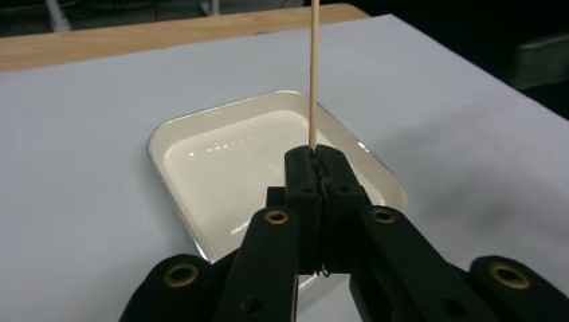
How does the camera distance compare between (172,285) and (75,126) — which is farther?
(75,126)

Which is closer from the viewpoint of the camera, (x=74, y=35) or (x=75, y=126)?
(x=75, y=126)

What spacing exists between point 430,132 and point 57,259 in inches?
12.68

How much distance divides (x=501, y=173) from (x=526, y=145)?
0.254 feet

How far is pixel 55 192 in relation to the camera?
0.602 feet

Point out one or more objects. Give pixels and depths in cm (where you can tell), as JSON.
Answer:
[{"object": "tray", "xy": [181, 132], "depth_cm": 22.4}, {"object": "skewer", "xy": [312, 66]}]

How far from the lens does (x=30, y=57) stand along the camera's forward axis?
11.43 inches

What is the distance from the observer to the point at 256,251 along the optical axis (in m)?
0.061

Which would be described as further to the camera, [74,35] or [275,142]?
[74,35]

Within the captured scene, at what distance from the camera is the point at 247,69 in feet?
1.029

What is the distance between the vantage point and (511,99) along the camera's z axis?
384 millimetres

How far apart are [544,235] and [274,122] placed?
244mm

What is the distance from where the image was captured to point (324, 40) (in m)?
0.391

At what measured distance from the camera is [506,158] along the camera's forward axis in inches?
11.71

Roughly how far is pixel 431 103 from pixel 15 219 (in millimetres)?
383

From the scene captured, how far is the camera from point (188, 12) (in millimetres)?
1621

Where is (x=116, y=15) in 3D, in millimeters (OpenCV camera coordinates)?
(-854, -740, 1463)

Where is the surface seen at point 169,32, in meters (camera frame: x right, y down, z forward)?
(-0.146, -0.163, 0.368)
